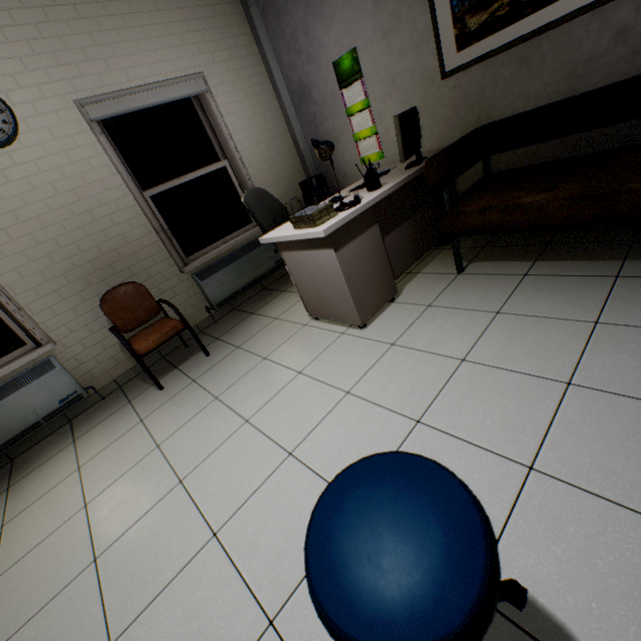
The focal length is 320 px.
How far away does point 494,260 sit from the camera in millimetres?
2688

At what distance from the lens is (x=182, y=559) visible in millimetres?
1473

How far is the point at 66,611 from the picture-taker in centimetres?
147

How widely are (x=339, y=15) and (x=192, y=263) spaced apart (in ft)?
9.37

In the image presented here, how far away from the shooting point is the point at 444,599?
0.58 meters

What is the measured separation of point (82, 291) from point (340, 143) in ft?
10.6

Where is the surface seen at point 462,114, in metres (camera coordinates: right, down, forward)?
(1.25, -1.82, 2.83)

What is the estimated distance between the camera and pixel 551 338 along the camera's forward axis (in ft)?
5.77

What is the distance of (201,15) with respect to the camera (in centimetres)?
346

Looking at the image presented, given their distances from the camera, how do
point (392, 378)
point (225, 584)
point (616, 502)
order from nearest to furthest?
point (616, 502) < point (225, 584) < point (392, 378)

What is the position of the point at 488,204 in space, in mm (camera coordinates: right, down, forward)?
(1178, -812, 2250)

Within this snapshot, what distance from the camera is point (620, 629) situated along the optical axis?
2.77ft

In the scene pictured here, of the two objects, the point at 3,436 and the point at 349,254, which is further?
the point at 3,436

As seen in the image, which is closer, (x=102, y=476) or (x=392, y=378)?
(x=392, y=378)

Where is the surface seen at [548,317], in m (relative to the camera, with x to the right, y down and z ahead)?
(1.35, -0.01, 1.90)

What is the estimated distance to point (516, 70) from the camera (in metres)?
2.43

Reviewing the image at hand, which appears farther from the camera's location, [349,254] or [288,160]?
[288,160]

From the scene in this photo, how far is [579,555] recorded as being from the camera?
99 cm

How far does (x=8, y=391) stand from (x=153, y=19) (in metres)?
3.77

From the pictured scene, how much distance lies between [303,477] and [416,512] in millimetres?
998

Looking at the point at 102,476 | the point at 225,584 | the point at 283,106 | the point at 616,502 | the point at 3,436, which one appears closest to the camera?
the point at 616,502

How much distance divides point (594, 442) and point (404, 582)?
110 centimetres

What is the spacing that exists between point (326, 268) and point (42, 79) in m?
2.95
